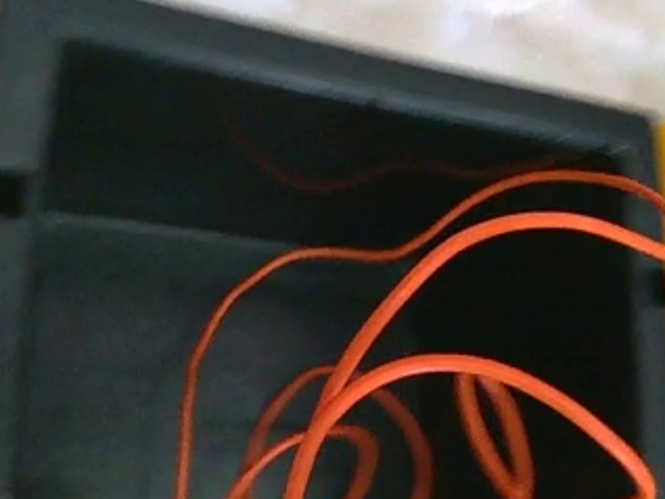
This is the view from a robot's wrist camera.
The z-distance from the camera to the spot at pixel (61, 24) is 11.7 cm.
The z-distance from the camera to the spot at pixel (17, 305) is 10.4 cm.
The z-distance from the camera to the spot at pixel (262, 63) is 12.9 cm.
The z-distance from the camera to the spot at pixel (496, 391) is 17.1 cm.
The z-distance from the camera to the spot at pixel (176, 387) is 18.6 cm.
